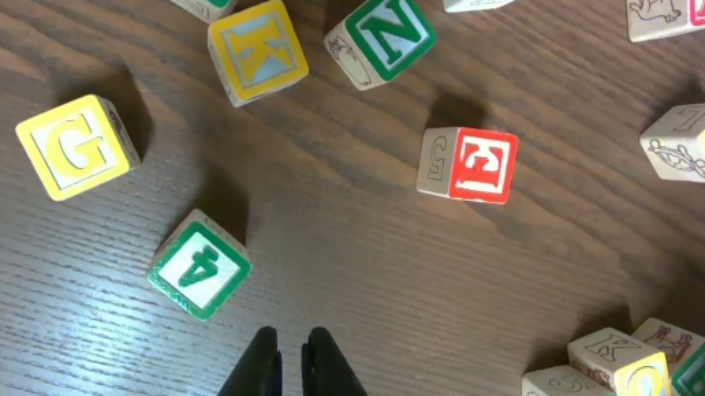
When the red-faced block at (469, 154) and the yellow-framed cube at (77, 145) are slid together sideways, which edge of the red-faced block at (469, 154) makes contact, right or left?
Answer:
Left.
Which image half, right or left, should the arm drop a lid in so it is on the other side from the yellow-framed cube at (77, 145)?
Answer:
Right.
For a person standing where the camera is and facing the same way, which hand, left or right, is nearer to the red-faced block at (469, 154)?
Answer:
Right.
